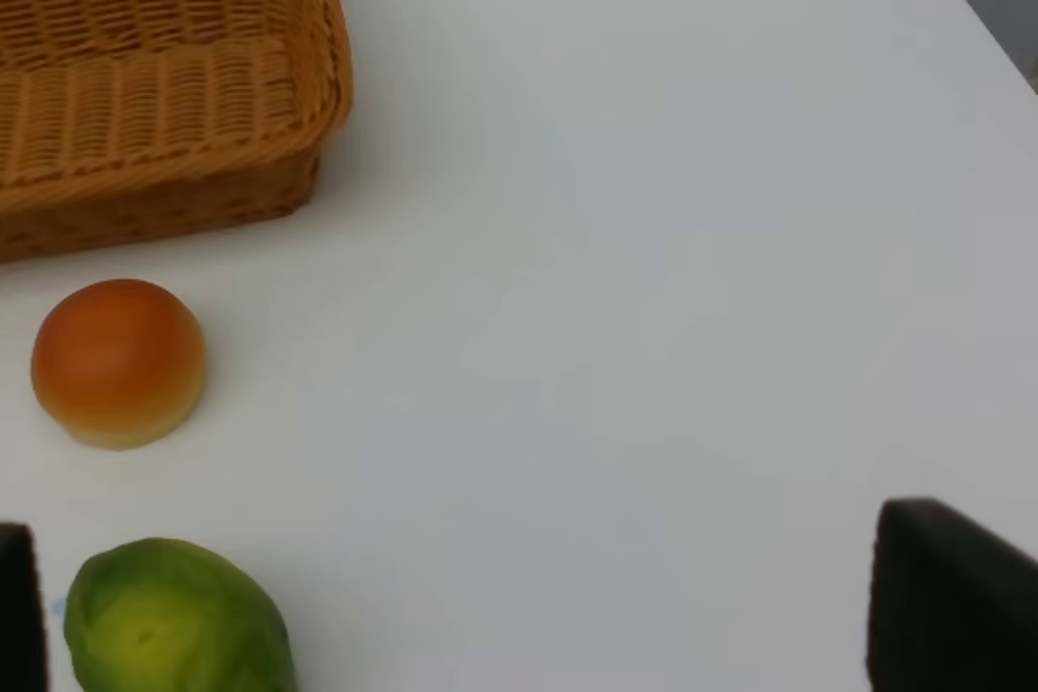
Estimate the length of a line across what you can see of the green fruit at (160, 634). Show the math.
Real span ~ 6.8 cm
Edge pixels: (63, 634), (288, 634)
Apparent span = 288 - 63 = 225 px
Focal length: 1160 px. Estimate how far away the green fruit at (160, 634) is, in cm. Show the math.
Depth = focal length * real span / apparent span = 1160 * 6.8 / 225 = 35.1 cm
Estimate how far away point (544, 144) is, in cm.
56.2
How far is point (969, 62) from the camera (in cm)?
56.5
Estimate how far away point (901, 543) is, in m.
0.110
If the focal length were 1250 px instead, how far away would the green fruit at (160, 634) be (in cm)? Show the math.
Depth = focal length * real span / apparent span = 1250 * 6.8 / 225 = 37.8 cm
